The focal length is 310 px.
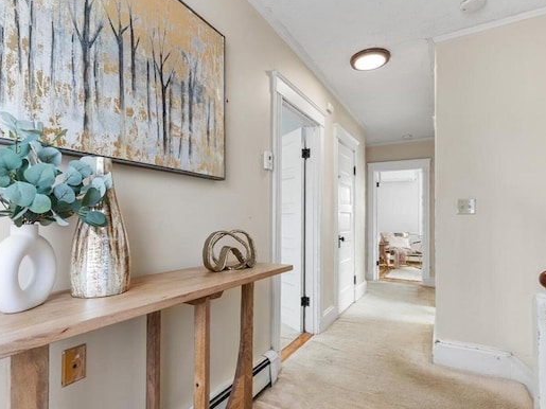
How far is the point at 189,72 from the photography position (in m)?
1.41

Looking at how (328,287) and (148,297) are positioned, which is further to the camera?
(328,287)

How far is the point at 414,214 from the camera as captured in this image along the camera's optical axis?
9027mm

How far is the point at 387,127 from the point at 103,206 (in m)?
4.52

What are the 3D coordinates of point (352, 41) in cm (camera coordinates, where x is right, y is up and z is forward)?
(61, 125, 245)

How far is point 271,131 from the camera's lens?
2116 mm

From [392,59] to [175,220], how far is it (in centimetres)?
238

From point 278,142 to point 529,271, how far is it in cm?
189

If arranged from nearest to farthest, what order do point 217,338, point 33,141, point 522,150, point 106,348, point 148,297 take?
point 33,141, point 148,297, point 106,348, point 217,338, point 522,150

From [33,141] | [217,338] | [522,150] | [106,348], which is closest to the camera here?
[33,141]

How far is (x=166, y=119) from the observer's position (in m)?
1.29

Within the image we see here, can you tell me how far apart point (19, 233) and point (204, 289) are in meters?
0.50

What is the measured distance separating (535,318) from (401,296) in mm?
3375

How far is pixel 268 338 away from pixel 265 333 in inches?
2.7

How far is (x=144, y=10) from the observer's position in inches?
47.7

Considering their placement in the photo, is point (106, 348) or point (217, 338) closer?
point (106, 348)

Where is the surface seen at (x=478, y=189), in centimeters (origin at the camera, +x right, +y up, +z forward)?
(147, 11, 228)

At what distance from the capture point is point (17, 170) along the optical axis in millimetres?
660

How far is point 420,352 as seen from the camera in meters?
2.51

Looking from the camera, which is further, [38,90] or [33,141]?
[38,90]

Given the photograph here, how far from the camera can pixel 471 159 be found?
2.32 m

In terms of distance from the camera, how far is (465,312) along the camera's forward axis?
2280 mm

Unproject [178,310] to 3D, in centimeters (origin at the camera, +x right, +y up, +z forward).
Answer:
(-42, -48, 137)
